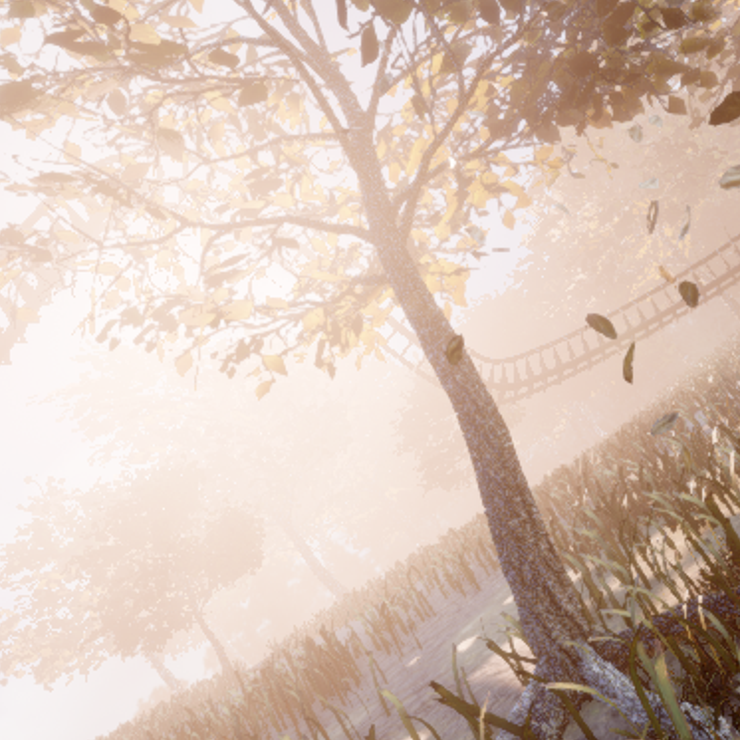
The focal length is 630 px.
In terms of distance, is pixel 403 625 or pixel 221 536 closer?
pixel 403 625

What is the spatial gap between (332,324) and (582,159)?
4477 cm

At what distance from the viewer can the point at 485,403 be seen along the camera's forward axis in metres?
6.77

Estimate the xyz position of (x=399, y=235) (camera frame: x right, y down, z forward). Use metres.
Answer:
(0.41, -1.67, 7.69)

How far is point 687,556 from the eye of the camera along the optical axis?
8.20 meters

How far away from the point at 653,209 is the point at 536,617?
4189 millimetres

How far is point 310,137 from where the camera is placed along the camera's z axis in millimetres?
8965

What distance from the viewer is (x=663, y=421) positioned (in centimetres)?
421

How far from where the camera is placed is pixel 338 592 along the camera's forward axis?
46.8 meters

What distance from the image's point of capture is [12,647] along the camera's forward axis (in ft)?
146

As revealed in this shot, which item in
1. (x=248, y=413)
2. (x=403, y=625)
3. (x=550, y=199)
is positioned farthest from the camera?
(x=550, y=199)

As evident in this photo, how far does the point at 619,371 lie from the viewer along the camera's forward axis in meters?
72.3

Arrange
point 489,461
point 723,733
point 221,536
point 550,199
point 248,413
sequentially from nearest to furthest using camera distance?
1. point 723,733
2. point 489,461
3. point 221,536
4. point 248,413
5. point 550,199

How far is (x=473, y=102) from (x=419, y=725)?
9766 mm

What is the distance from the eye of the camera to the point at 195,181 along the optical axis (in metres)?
11.6

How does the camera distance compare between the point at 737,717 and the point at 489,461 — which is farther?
the point at 489,461

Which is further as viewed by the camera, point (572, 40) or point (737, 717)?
point (572, 40)

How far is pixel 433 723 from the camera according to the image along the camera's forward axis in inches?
336

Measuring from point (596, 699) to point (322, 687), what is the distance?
10.2 metres

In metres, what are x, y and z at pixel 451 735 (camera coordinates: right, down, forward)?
(1.02, 4.20, 7.72)

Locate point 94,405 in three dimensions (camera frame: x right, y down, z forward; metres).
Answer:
(-19.27, 2.23, 50.28)

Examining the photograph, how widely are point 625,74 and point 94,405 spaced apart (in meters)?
47.9

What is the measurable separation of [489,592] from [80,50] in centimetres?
1236
